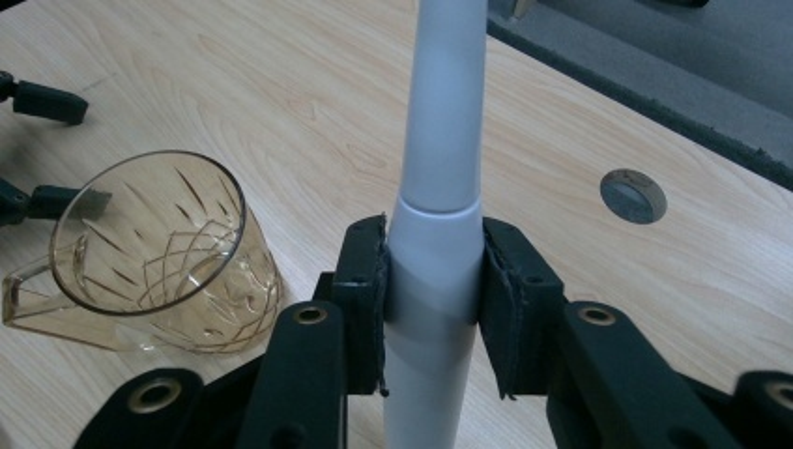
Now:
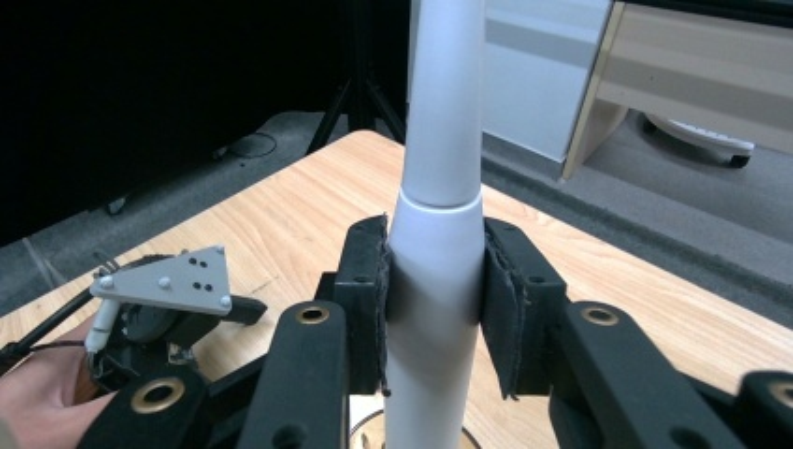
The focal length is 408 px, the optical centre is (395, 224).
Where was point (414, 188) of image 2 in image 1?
moved
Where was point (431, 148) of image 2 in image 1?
moved
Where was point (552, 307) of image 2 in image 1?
on the gripper
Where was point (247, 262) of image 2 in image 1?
[78, 58]
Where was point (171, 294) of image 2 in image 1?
out of view
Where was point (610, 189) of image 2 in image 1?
[562, 30]
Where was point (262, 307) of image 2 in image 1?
[80, 102]
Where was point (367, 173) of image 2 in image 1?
out of view
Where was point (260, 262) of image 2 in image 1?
[95, 59]
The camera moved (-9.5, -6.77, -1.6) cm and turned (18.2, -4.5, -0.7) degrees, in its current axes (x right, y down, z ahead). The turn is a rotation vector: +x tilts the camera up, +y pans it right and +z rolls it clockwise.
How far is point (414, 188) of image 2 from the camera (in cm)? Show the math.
Same point in image 1: it moved, so can't triangulate
Depth ≈ 8.2 cm
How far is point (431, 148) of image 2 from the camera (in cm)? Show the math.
Same point in image 1: it moved, so can't triangulate
Depth ≈ 7.7 cm
